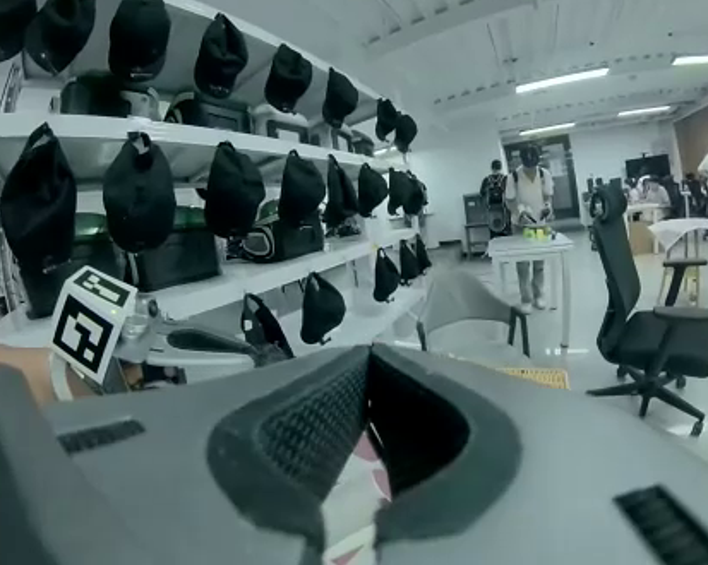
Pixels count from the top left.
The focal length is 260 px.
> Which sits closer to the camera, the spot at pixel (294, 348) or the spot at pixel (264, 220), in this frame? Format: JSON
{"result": "spot at pixel (264, 220)"}
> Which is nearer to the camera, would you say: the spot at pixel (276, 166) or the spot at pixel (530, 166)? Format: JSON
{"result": "spot at pixel (276, 166)"}
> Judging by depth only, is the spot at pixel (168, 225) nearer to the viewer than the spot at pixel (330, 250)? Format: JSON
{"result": true}
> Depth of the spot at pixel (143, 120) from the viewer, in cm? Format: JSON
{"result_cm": 42.4}
